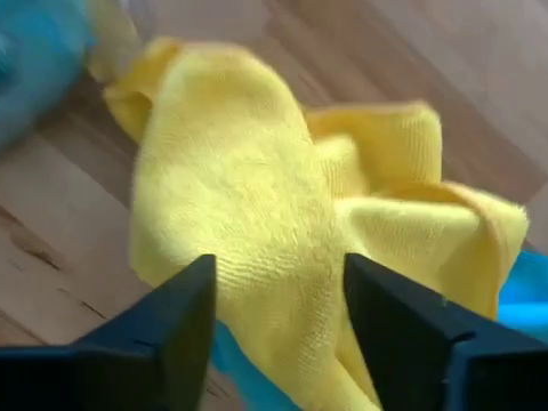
Is the pointing axis of your fingers within 0.8 cm of the yellow towel located at (243, 184)? Write 1 for yes and 0 for no. 0
